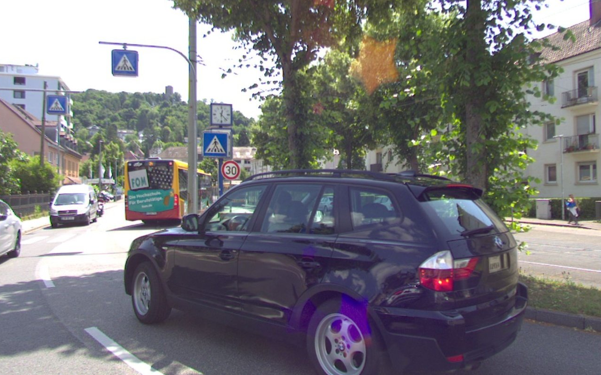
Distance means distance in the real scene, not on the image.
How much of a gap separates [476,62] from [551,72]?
3.95ft

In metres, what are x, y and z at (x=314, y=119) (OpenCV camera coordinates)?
(0.35, -1.64, 11.58)

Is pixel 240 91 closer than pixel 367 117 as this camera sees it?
Yes

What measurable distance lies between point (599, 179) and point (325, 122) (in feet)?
79.8

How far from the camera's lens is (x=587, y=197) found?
2895cm

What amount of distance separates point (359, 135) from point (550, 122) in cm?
2712

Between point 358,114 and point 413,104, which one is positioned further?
point 358,114

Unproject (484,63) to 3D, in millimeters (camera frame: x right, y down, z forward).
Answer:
(2818, -1845, 7042)

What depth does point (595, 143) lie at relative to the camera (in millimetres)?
28328

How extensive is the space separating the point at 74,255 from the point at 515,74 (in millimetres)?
11045

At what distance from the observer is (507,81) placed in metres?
7.24

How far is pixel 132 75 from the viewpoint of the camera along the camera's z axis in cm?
1523

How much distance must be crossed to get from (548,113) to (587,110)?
82.6 feet

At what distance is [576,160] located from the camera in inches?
1165

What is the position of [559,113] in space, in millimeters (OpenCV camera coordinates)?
(4390, -1217, 7799)

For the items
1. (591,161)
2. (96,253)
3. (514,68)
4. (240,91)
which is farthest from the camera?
(591,161)

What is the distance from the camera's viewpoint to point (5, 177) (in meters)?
23.9

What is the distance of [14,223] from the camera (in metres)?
11.6

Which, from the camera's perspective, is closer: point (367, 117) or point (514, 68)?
point (514, 68)

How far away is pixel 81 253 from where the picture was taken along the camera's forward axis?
41.2 ft

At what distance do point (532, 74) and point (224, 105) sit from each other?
15.5 m

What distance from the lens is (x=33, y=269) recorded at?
31.8 feet

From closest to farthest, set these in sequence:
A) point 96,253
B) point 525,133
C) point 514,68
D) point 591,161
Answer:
point 514,68 → point 525,133 → point 96,253 → point 591,161
